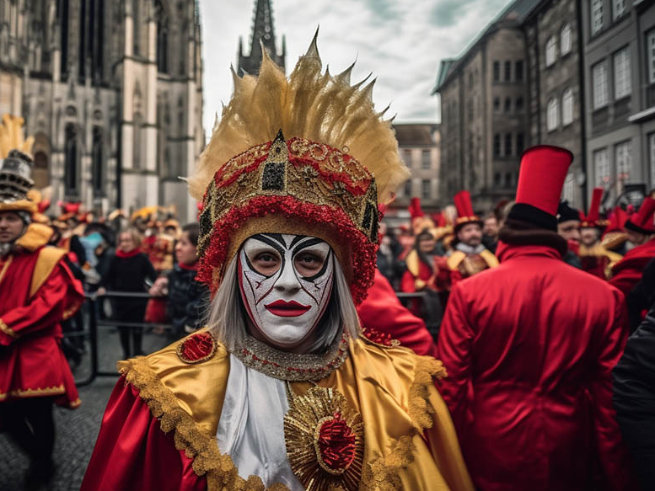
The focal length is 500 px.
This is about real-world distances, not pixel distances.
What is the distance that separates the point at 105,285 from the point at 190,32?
107 feet

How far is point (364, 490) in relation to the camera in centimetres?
177

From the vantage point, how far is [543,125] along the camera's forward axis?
1486cm

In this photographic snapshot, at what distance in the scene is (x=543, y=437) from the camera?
281 centimetres

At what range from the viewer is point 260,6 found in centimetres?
5241

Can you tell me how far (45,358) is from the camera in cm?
365

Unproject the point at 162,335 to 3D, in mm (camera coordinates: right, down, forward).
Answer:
(-2976, 1623, 8678)

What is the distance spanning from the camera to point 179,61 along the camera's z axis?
1389 inches

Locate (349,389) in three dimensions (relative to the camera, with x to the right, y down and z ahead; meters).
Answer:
(0.08, 0.58, 2.01)

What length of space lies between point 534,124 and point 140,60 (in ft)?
82.7

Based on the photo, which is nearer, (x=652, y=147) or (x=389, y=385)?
(x=389, y=385)

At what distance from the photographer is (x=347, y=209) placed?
201 centimetres

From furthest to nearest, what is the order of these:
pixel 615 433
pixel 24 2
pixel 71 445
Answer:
pixel 24 2, pixel 71 445, pixel 615 433

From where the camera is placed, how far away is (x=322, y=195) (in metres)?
1.95

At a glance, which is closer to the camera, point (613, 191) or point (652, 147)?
point (652, 147)

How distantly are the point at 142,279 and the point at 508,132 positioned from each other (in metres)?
33.1

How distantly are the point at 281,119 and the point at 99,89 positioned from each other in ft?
114

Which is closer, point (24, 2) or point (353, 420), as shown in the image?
point (353, 420)

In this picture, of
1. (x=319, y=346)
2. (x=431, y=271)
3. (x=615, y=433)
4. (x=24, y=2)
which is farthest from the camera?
(x=24, y=2)

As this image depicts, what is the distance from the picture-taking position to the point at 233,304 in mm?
1989

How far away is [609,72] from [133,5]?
107 ft

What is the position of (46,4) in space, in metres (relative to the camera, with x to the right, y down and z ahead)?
(-18.06, -15.52, 30.18)

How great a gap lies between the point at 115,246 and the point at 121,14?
92.4 ft
